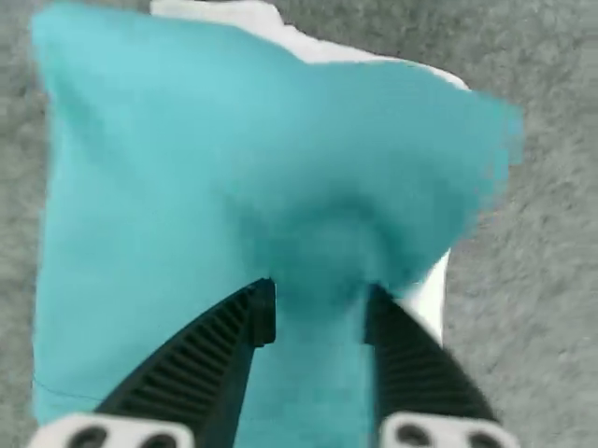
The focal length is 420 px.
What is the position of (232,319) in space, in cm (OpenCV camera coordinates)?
(-2.0, 2.6, 11.3)

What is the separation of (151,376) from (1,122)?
6.19 inches

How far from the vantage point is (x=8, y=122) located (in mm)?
182

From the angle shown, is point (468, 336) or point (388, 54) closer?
point (388, 54)

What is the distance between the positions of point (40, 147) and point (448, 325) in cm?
21.9

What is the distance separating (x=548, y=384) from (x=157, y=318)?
0.228 m

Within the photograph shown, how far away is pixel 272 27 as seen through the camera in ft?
0.589

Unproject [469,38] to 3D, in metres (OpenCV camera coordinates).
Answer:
(0.082, -0.095, 0.215)

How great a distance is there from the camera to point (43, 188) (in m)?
0.188

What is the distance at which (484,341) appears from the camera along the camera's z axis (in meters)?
0.238

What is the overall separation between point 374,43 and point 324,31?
0.025m

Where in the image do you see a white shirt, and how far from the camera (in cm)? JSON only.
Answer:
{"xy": [233, 14], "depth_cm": 17.7}

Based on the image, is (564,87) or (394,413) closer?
(394,413)

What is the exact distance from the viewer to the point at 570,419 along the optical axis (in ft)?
0.840

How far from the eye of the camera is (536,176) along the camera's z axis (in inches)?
9.02

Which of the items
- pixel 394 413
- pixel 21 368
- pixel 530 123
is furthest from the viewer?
pixel 530 123

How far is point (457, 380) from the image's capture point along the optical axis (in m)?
0.091

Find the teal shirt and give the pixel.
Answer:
[233, 167]

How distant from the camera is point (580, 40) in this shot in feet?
0.739
